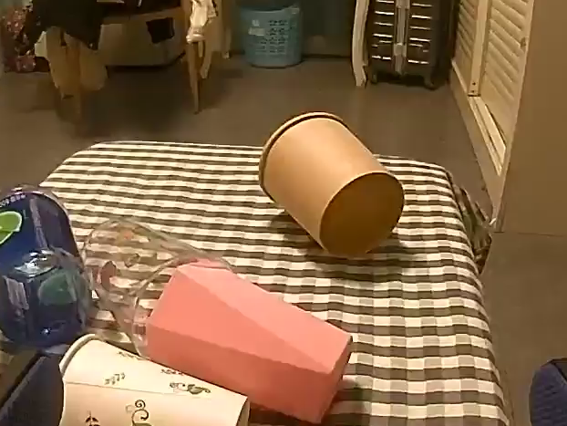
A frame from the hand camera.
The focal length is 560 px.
In the camera's view, which way would the pink faceted cup at (250, 340) need to slide to line up with the blue printed cup at (36, 263): right or left? left
Turned a quarter turn clockwise, would the blue printed cup at (36, 263) sit above the brown paper cup at (332, 190) in the picture? yes
